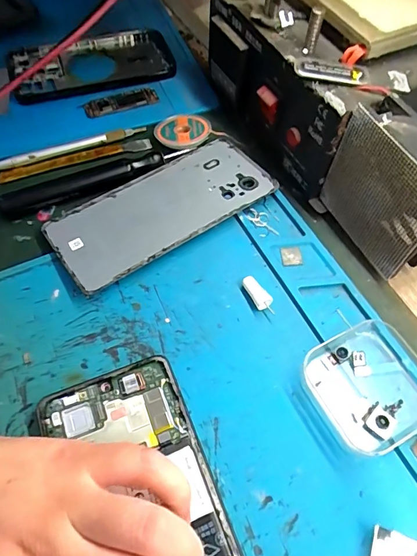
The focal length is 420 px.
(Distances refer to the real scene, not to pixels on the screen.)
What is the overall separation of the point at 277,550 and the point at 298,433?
0.185 ft

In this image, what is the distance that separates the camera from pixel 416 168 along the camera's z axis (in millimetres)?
215

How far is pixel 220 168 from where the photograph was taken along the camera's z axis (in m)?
0.316

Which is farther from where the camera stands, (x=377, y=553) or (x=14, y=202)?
(x=14, y=202)

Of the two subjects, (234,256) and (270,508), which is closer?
(270,508)

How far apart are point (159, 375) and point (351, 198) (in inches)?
6.58

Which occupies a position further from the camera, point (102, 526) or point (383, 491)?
point (383, 491)

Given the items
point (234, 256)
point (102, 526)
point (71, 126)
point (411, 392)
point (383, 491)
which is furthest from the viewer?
point (71, 126)

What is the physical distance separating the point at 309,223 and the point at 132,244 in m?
0.130

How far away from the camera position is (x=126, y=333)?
10.07 inches

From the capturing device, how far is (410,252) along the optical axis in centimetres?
24.7

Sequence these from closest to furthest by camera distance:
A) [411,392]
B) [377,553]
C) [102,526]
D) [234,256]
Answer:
[102,526], [377,553], [411,392], [234,256]

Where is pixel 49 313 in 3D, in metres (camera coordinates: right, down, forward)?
(-0.099, 0.022, 0.261)

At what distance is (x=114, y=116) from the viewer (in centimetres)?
34.7

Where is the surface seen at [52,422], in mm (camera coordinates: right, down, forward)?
(-83, 77, 223)

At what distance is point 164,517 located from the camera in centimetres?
15.9

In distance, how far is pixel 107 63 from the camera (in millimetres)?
383

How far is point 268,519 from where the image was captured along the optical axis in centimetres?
20.7

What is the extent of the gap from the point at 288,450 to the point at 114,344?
117 millimetres

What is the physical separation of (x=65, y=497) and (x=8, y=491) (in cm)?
2.4

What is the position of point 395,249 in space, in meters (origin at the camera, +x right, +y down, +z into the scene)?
(0.116, -0.017, 0.259)

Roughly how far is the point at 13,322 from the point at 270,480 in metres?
0.176

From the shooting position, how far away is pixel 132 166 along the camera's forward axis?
0.311m
